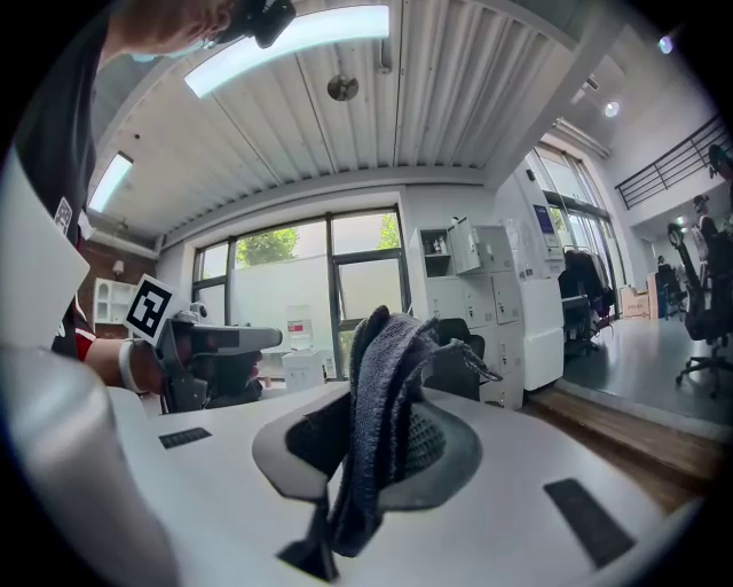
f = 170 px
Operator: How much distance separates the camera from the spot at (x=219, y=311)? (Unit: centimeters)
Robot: approx. 227 cm
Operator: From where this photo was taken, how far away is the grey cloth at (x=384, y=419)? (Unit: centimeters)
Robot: approx. 8 cm
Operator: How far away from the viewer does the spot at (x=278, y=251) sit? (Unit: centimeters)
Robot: approx. 233 cm
